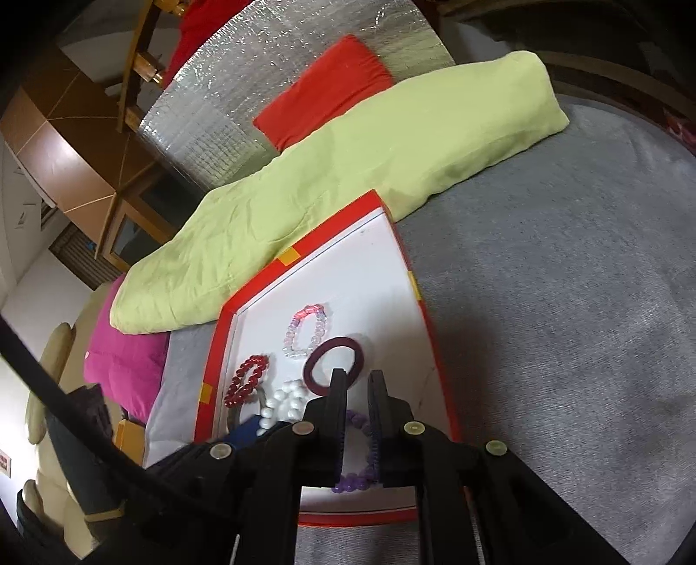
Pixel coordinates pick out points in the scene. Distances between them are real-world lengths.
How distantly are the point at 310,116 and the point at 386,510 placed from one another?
805mm

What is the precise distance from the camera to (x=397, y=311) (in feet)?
0.623

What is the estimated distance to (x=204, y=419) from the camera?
250 millimetres

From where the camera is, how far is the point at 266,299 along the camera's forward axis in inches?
12.78

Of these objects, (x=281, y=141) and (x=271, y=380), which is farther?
(x=281, y=141)

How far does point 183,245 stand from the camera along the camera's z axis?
483 millimetres

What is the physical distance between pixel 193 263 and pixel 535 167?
483 mm

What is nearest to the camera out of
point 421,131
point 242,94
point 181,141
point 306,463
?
point 306,463

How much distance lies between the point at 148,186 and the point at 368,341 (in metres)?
1.030

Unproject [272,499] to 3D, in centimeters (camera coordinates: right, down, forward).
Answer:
(-1.8, 4.5, 4.8)

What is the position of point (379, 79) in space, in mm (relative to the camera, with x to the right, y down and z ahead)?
(68, -572, 491)

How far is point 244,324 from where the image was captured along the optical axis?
0.334m

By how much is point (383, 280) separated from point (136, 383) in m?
0.595

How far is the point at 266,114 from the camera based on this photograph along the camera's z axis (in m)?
0.618

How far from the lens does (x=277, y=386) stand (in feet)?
0.738

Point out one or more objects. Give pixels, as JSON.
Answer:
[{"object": "purple bracelet", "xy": [356, 478]}, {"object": "magenta cushion", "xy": [122, 361]}]

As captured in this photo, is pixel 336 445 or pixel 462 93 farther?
pixel 462 93

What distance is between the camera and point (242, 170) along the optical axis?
81.0cm
